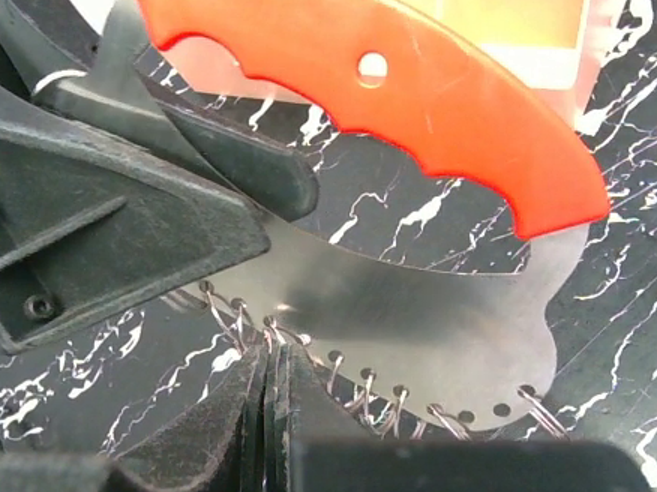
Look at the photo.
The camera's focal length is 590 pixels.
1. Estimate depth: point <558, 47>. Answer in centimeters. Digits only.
38.1
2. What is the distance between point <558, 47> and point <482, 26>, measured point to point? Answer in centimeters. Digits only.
5.0
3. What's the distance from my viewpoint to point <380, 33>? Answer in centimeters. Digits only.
12.1
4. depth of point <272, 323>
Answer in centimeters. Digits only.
16.8
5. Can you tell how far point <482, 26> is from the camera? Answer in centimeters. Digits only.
39.6
